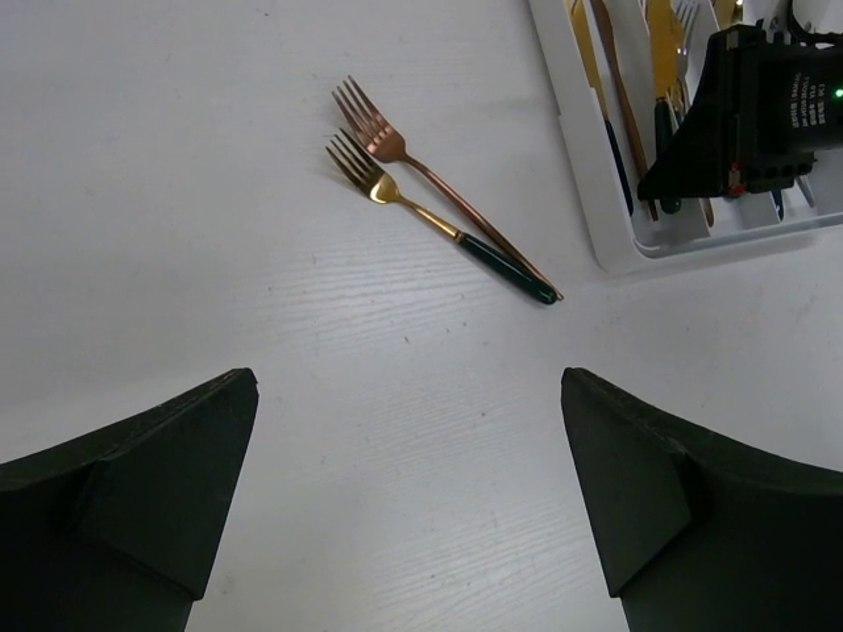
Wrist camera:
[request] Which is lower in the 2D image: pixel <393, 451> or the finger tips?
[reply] pixel <393, 451>
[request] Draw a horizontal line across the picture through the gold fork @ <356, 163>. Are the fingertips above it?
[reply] no
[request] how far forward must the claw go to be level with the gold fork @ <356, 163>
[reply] ~0.222m
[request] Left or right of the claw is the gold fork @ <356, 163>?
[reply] left
